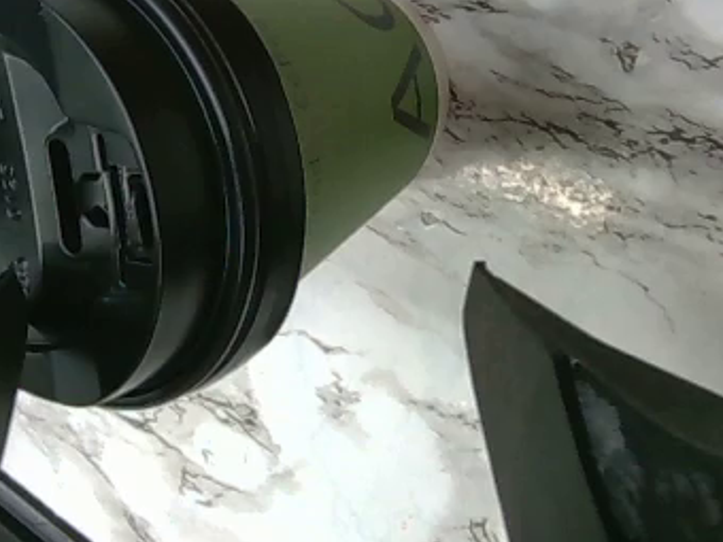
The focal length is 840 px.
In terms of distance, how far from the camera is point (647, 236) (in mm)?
216

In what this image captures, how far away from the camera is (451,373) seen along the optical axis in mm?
257

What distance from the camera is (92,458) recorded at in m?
0.358

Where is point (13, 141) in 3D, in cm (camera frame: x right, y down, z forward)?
(-5.7, -2.1, 13.0)

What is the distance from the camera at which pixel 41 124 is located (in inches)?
4.95

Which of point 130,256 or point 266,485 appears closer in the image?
point 130,256

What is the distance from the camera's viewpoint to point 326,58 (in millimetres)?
162

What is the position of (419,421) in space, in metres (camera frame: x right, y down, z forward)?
(0.017, 0.046, 0.268)

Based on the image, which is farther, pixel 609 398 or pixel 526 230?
pixel 526 230

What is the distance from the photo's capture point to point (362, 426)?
28.0 centimetres

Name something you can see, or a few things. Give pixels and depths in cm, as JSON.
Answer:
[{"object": "coffee", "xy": [230, 132], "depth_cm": 12.6}]

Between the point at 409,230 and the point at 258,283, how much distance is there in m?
0.116

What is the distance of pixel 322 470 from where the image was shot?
0.295 m

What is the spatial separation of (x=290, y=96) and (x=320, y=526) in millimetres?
200

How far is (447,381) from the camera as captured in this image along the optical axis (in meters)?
0.258

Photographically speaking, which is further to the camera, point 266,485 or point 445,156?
point 266,485

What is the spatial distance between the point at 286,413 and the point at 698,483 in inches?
9.04

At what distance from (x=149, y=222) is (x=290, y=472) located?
0.198 metres
